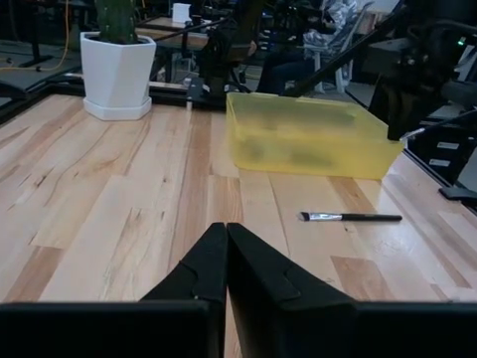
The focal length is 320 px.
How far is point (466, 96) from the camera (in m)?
0.347
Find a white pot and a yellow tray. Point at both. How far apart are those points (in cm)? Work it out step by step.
White pot: at (116, 64), depth ≈ 55.0 cm
Yellow tray: at (278, 122), depth ≈ 64.5 cm
Difference across the image ≈ 31.2 cm
Depth difference = 64.5 - 55.0 = 9.5 cm
Distance = √(difference across the image² + depth difference²) = √(31.2² + 9.5²) = 32.6 cm
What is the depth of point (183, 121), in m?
0.635
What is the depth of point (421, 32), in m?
0.387
